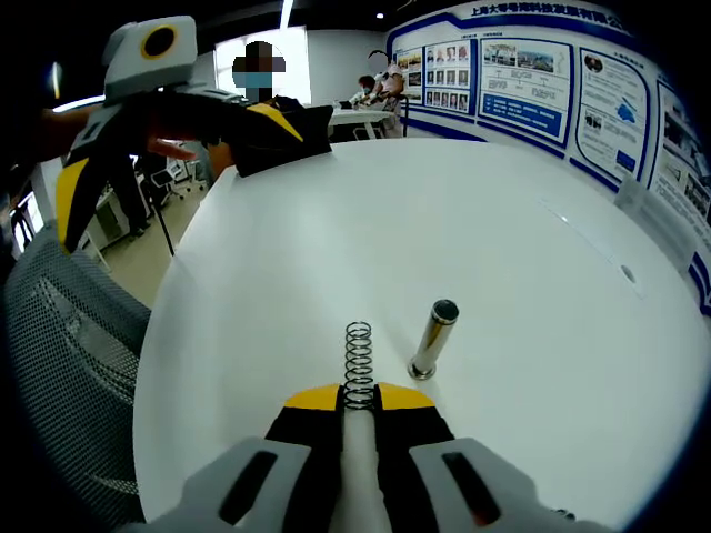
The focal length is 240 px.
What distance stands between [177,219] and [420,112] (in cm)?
380.8

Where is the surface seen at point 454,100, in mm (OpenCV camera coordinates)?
(1220, -2229, 2194)

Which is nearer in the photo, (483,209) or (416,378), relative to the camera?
(416,378)

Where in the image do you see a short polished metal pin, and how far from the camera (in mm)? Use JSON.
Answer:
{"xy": [432, 338], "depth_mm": 96}

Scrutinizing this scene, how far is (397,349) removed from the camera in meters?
0.139

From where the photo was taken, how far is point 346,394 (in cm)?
11.7

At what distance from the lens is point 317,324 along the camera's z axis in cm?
15.4

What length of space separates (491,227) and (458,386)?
0.199 m

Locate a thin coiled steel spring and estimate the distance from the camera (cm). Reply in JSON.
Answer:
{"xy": [358, 361], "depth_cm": 13.3}

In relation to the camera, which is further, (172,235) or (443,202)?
(172,235)

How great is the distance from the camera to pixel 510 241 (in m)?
0.220

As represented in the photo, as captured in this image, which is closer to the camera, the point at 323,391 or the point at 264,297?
the point at 323,391

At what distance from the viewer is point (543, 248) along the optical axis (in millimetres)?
211

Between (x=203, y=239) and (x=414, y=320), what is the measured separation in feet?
0.866

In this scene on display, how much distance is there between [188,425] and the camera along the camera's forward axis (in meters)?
0.094

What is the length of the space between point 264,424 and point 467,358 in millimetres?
127

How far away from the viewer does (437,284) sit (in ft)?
0.582

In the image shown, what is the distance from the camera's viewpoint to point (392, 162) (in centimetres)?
42.3

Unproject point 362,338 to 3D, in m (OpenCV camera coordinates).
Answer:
(0.002, 0.040, 0.144)
